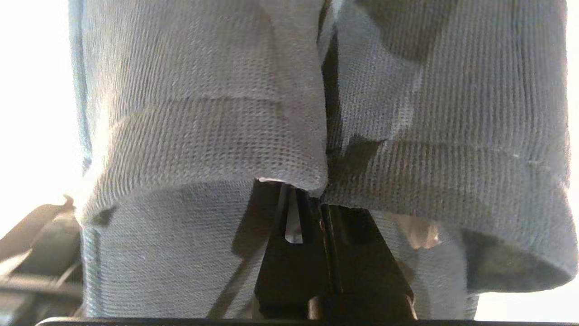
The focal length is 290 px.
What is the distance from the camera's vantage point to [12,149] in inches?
17.52

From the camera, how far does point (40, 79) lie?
1.290ft

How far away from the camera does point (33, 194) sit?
481 mm

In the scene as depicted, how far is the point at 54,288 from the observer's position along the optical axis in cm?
35.5

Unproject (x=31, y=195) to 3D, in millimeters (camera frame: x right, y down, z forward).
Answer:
(-434, 51, 482)

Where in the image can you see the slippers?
(204, 136)

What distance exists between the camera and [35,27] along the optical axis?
364 mm

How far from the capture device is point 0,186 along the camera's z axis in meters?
0.478

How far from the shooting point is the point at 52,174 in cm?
46.2

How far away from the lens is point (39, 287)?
35.1 cm
